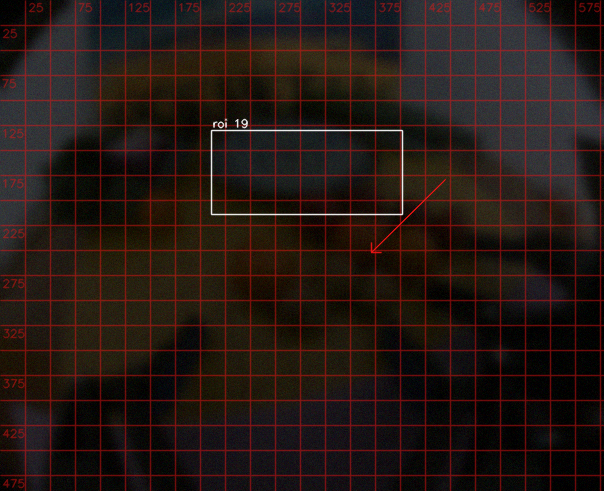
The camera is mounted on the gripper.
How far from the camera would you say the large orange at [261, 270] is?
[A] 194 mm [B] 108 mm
[B] 108 mm
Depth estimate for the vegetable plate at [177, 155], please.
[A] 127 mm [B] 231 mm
[B] 231 mm
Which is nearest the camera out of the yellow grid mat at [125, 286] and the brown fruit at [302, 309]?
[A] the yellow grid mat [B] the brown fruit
[B] the brown fruit
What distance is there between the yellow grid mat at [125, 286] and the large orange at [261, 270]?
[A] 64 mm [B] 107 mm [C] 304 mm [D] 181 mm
[B] 107 mm
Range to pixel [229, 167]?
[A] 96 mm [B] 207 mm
[B] 207 mm
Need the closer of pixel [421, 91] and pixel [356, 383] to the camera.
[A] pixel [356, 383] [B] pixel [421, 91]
[A] pixel [356, 383]
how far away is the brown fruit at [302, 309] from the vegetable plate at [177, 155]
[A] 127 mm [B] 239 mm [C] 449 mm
[B] 239 mm
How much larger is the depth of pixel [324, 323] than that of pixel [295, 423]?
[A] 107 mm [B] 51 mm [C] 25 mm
[C] 25 mm
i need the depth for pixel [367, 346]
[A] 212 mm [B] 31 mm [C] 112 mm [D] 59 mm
[C] 112 mm
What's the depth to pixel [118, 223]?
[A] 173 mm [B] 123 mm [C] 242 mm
[A] 173 mm
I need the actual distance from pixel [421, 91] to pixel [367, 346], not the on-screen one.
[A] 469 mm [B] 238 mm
[A] 469 mm
